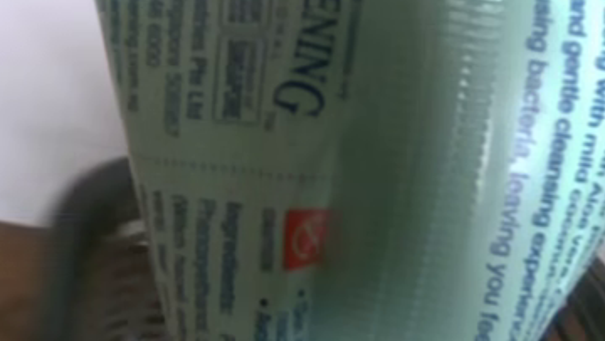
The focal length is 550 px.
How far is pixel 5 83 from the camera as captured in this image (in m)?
0.43

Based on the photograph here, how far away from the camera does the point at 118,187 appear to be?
1.008 feet

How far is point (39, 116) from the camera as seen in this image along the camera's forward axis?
0.46 metres

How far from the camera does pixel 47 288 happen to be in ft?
0.83

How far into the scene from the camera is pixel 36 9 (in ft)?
1.27

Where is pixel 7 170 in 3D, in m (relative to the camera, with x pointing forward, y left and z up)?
(0.503, 0.275, 0.000)

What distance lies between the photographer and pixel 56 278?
257mm

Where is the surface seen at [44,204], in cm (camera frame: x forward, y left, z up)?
(54.3, 25.9, -3.4)

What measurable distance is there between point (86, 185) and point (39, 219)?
1.010ft

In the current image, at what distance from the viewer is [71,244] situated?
0.882 ft

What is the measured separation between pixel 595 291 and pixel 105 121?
1.412ft

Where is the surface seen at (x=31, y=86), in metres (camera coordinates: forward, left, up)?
(0.437, 0.221, 0.068)

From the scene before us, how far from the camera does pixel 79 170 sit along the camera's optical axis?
51.2 centimetres

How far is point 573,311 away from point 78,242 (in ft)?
1.29

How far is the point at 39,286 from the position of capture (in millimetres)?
254
